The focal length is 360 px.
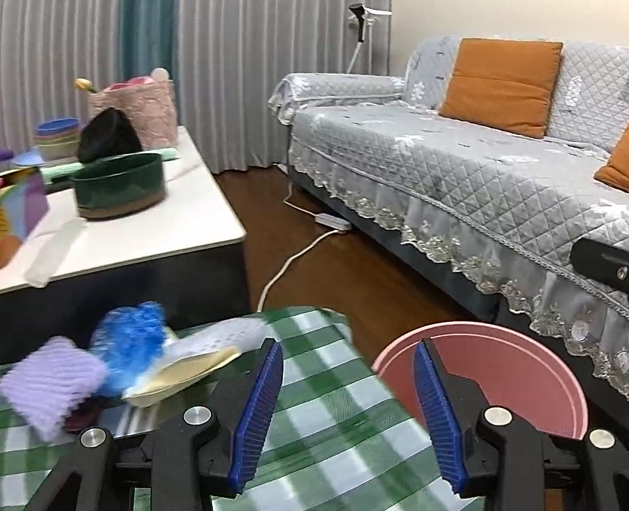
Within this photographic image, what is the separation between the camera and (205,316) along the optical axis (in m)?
0.389

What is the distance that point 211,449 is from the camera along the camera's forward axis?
0.071 metres

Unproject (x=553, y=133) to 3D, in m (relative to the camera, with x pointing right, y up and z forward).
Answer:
(0.854, 0.448, 1.050)

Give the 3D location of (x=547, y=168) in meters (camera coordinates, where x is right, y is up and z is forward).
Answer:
(0.494, 0.190, 0.645)

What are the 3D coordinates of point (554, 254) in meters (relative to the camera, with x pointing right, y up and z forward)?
(0.427, 0.001, 0.547)

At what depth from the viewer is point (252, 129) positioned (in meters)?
2.143

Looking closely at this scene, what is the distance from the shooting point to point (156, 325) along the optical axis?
11.35 inches

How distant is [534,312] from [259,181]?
66.81 inches

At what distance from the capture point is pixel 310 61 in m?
2.075

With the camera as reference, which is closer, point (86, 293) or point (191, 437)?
point (191, 437)

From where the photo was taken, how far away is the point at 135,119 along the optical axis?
742mm

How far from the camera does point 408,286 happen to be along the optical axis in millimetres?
1030

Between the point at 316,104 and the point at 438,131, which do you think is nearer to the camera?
the point at 438,131

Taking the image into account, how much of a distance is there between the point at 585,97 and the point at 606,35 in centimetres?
29.4

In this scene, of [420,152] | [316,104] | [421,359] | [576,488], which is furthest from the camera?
[316,104]

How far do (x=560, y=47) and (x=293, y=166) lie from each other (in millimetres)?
1324

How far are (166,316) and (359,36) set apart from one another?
2.199 m

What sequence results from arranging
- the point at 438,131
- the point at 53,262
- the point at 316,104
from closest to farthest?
the point at 53,262 → the point at 438,131 → the point at 316,104

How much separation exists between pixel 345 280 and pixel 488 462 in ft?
3.310

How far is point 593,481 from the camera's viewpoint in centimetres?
4.6

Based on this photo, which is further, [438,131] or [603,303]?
[438,131]

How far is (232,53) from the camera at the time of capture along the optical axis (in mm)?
1874

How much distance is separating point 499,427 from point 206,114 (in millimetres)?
2229
